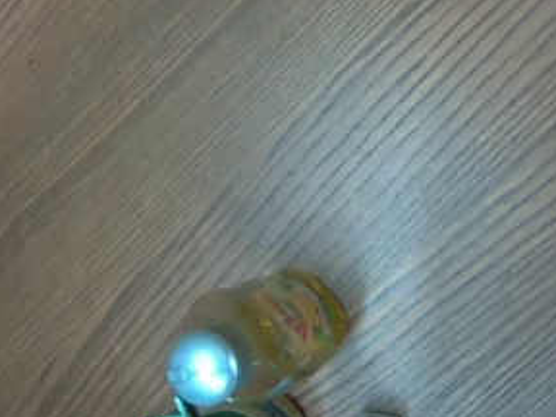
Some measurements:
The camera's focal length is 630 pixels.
(1) What depth does the camera see the point at (348, 327) at?
Solution: Roughly 15.9 inches.
(2) Compute the depth of the point at (72, 8) in camera coordinates.
Solution: Roughly 18.5 inches.
(3) Of the point at (14, 180) and the point at (485, 321), which has the smaller depth?
Solution: The point at (485, 321).
(4) What distance separates the point at (186, 24) from the camera?
Solution: Roughly 17.4 inches.
(5) Distance between the point at (485, 321) and the point at (24, 116) please
Solution: Roughly 14.3 inches.
